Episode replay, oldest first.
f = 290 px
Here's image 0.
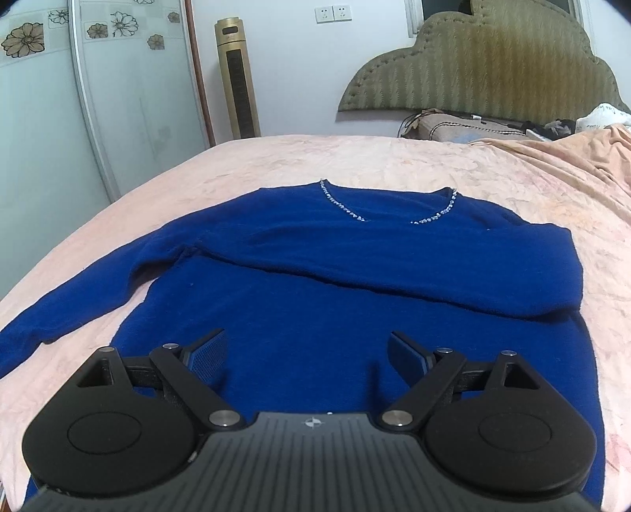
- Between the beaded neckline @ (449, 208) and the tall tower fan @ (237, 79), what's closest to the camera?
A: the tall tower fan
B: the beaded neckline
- B
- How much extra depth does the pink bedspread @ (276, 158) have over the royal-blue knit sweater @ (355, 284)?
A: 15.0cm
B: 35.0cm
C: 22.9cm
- B
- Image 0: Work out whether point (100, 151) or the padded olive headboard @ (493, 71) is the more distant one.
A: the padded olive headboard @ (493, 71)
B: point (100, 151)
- A
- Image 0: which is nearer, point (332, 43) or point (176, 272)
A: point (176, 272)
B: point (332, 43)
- A
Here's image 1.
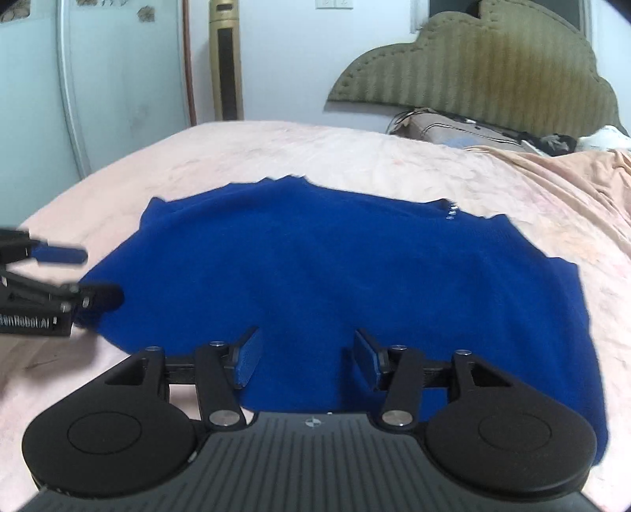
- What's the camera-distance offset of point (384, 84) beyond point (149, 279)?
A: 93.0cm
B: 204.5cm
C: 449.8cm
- A
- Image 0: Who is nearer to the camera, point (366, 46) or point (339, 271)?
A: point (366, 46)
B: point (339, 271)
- B
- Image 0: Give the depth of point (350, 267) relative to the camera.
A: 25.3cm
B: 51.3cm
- A
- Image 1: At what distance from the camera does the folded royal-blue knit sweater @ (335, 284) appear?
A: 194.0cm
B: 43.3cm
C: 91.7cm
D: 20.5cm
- D
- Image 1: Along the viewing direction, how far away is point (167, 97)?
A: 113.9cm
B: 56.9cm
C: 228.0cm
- A
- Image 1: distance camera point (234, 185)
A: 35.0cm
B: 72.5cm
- A
